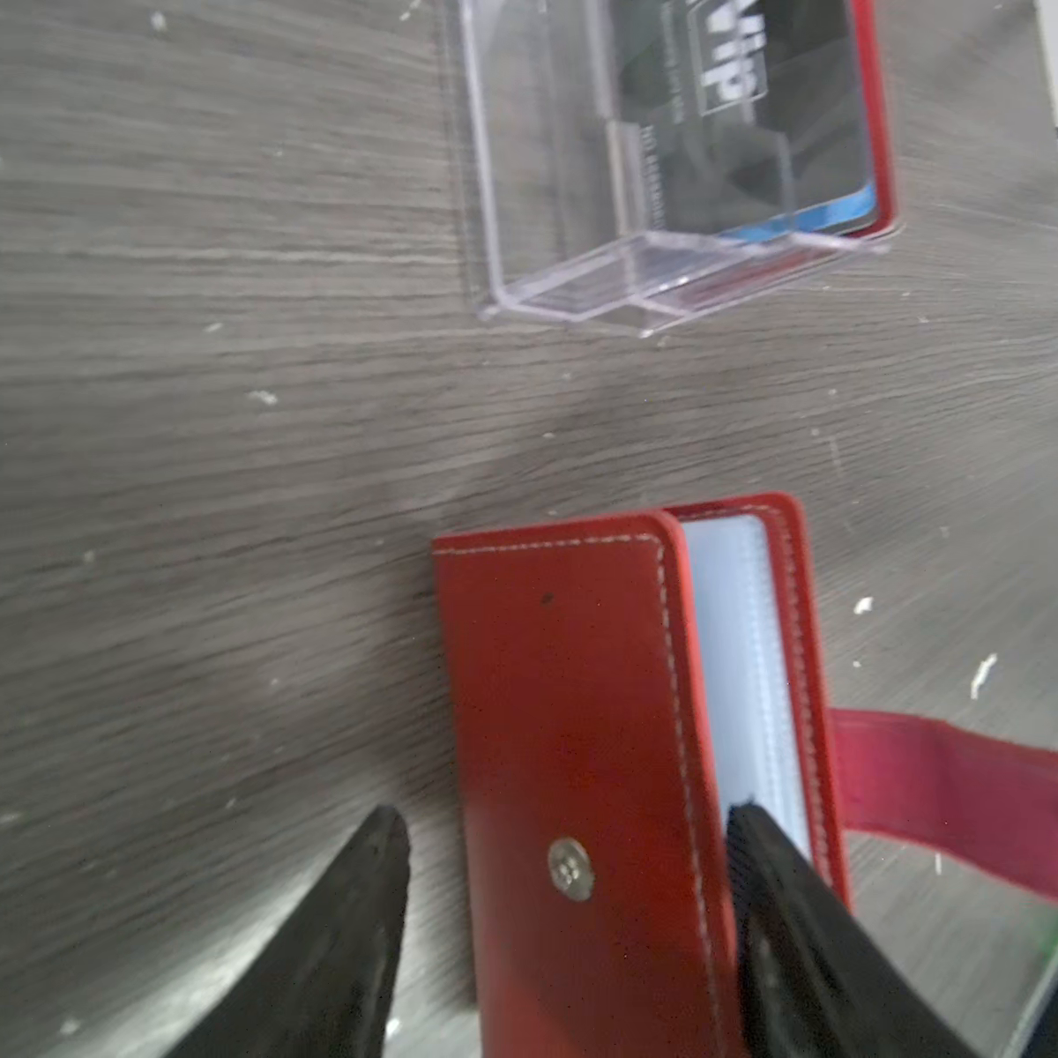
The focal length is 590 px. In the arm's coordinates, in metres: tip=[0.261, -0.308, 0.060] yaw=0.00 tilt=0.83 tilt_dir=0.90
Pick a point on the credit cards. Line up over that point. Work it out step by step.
Credit cards: pixel (746, 110)
Where the gripper would land: (427, 780)
Offset right in the image ≈ 0.052 m
Offset up in the image ≈ 0.143 m
Image right, in the arm's axes = (cos(yaw), sin(yaw)) = (cos(0.00), sin(0.00)) = (1.000, 0.000)
Image up, in the arm's axes = (-sin(yaw), cos(yaw)) = (0.000, 1.000)
Move = offset right × image right + offset up × image up = 0.052 × (1.000, 0.000) + 0.143 × (0.000, 1.000) = (0.052, 0.143) m
Goal = tip + move = (0.261, -0.308) + (0.052, 0.143) = (0.313, -0.165) m
Distance to move = √(0.052² + 0.143²) = 0.152 m
Lined up before moving (within 0.02 m)? 0.152 ≥ 0.02, so no
